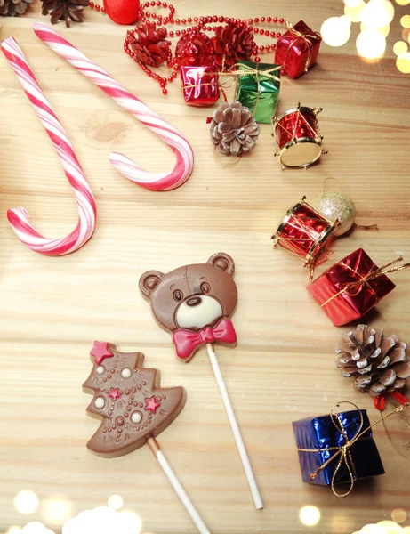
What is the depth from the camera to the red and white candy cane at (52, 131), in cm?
37.4
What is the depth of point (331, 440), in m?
0.309
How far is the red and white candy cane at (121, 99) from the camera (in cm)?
39.2
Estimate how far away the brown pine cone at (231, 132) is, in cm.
39.0
